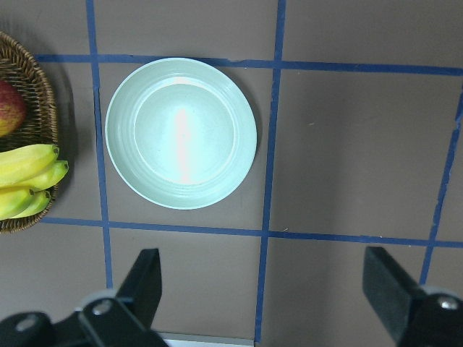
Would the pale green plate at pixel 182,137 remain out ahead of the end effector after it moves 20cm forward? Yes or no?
Yes
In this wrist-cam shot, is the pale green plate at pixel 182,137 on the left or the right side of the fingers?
Left
